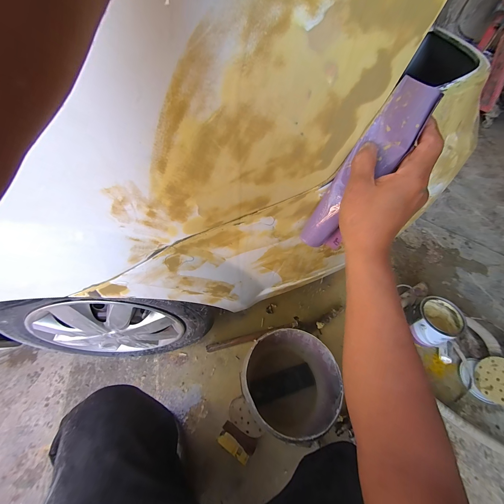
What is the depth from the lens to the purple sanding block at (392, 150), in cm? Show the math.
Edges: (426, 84), (311, 247)
Real span across the view ≈ 27.2 cm
Apparent span = √((426 - 311)² + (247 - 84)²) = 199 px
Focal length ≈ 220 px
Depth = focal length × real span / apparent span = 220 × 27.2 / 199 = 30.1 cm
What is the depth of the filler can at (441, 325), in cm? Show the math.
Edges: (410, 325), (465, 325)
Real span across the view ≈ 21.0 cm
Apparent span = 465 - 410 = 55 px
Depth = focal length × real span / apparent span = 220 × 21.0 / 55 = 84.0 cm
